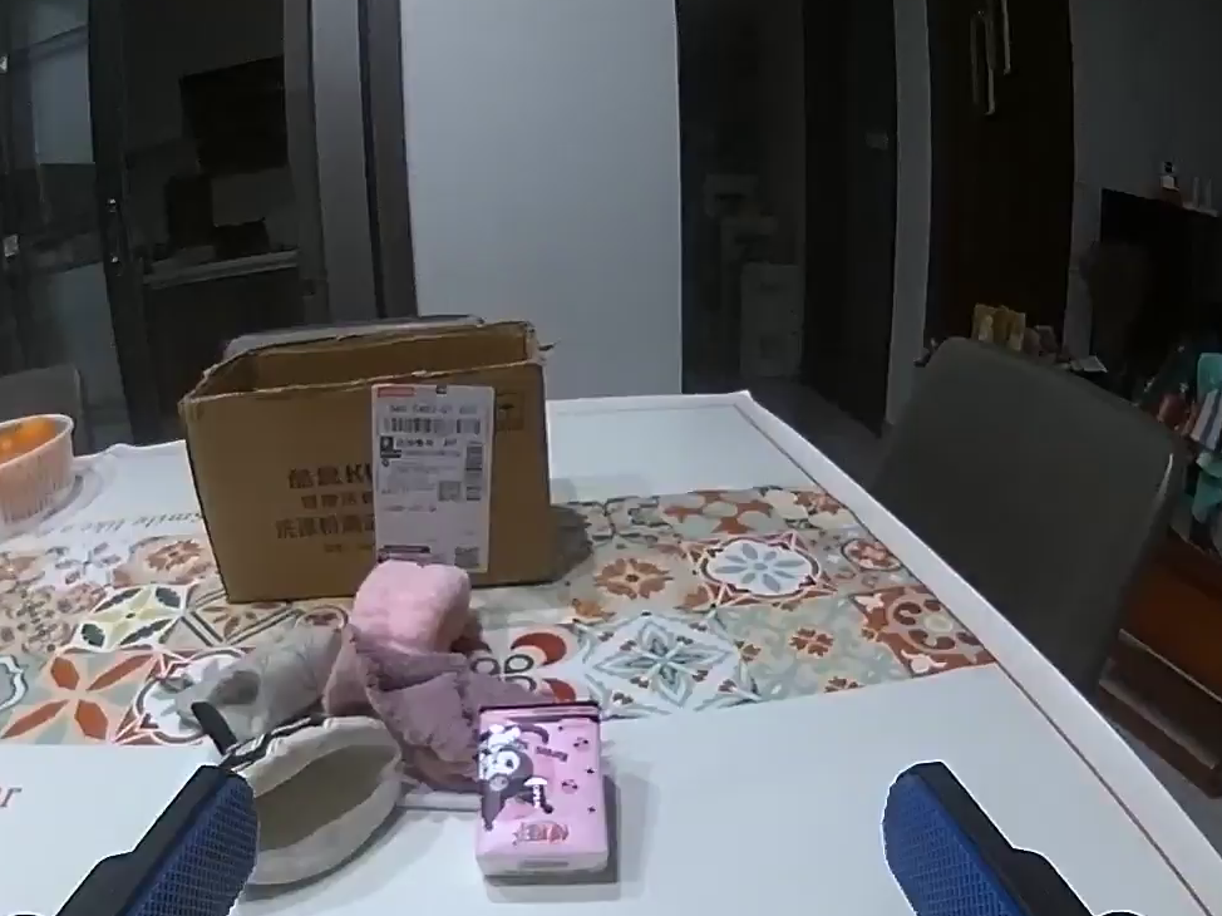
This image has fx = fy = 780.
For someone facing the lens head-on, which arm, left or right, would have to reach across their body to touch the brown cardboard box seen at <281, 453>? Format: JSON
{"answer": "left"}
To push the brown cardboard box seen at <281, 453> aside, should the gripper travel along the left or right part of the frame? Format: JSON
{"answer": "left"}
